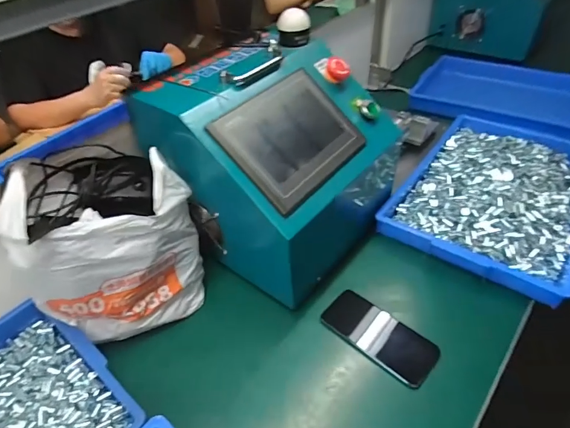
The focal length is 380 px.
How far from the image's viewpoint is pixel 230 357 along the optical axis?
20.62 inches

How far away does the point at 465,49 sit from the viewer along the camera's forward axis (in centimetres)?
119.6

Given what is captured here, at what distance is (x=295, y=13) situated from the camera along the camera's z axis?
580 mm

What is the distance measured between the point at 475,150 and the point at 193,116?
1.978ft

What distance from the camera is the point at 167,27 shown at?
210.0cm

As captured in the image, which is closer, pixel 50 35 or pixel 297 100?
pixel 297 100

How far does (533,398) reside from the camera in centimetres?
160.8

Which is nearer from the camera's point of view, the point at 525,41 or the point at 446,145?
the point at 446,145

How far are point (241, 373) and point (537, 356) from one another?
156.7 centimetres

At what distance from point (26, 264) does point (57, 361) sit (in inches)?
6.66

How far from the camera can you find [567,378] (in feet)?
5.050

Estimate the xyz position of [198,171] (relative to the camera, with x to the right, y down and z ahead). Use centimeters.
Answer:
(-12.8, -6.2, 55.0)

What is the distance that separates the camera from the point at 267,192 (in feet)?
1.521

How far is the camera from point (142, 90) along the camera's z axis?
518 mm

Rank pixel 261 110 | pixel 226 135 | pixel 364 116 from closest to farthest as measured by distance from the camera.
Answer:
pixel 226 135, pixel 261 110, pixel 364 116

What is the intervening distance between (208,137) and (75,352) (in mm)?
354

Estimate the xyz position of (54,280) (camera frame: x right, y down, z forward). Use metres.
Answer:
(-0.277, 0.080, 0.439)

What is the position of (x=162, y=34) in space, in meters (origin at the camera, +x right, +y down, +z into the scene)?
(-0.682, -0.998, 2.091)

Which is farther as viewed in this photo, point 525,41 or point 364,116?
point 525,41

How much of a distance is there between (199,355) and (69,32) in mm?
1077

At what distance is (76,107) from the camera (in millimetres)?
1029

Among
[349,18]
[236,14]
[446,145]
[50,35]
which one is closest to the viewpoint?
[446,145]

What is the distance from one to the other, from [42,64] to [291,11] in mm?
894
